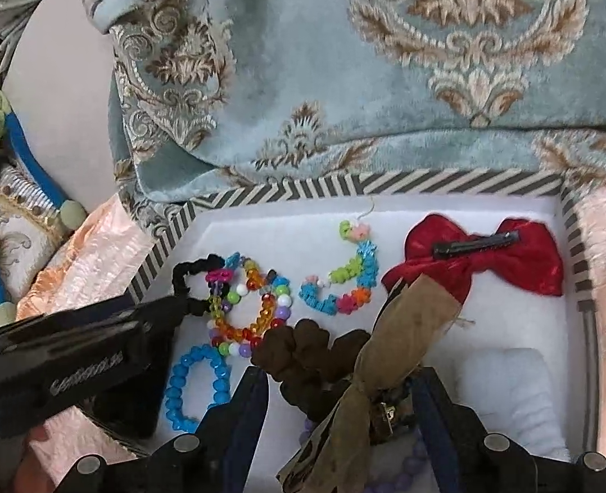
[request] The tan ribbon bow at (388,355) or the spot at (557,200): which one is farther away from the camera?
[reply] The spot at (557,200)
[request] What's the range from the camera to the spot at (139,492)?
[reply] 5.9cm
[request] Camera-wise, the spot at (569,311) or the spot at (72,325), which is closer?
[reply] The spot at (569,311)
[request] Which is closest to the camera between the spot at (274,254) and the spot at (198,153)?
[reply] The spot at (274,254)
